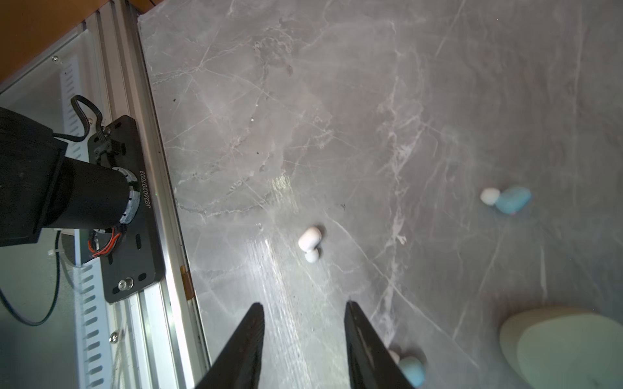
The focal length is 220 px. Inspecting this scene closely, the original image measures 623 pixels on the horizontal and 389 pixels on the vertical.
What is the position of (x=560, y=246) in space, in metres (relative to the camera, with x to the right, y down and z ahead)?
(0.179, 0.038, 0.152)

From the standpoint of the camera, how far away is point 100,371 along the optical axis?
224mm

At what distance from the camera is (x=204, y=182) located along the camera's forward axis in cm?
23.6

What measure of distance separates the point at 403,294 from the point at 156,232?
25.1 centimetres

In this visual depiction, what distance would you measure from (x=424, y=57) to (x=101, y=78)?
41.9 centimetres

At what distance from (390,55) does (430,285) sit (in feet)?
0.638

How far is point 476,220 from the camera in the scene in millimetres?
167

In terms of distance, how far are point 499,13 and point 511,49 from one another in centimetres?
3.5

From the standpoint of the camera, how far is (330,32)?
0.231 metres

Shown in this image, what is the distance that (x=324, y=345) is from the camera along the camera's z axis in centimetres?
17.7

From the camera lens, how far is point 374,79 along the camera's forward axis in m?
0.209

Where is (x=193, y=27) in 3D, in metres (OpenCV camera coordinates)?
(-0.146, -0.198, 0.287)

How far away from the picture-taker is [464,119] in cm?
18.2

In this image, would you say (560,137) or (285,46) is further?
(285,46)

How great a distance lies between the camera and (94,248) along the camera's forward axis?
249mm

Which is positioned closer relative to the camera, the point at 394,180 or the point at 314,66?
the point at 394,180

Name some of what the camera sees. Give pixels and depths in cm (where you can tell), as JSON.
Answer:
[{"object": "pale green case", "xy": [566, 347]}, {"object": "loose white earbud", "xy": [309, 242], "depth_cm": 18.4}, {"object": "metal rail", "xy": [161, 208], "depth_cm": 24.5}]

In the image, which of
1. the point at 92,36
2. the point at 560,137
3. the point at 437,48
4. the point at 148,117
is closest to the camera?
the point at 560,137
